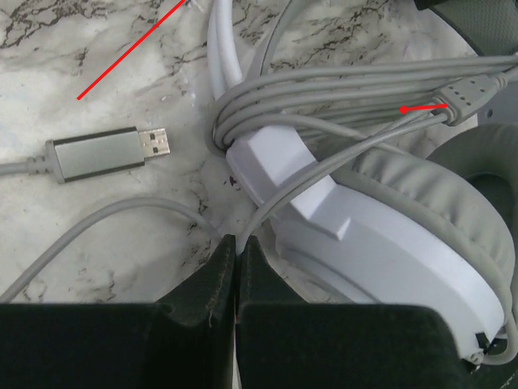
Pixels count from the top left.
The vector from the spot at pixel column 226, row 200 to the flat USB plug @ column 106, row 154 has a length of 6.1 cm.
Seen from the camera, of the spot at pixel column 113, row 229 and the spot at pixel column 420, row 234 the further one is the spot at pixel column 113, row 229.
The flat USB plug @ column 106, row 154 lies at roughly 14.5 cm from the camera.
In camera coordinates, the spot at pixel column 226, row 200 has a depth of 17.8 cm.
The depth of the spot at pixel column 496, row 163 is 15.7 cm.
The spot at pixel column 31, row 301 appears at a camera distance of 14.4 cm.
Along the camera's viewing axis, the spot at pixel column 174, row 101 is 16.4 cm out.
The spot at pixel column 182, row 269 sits 17.1 cm from the camera.
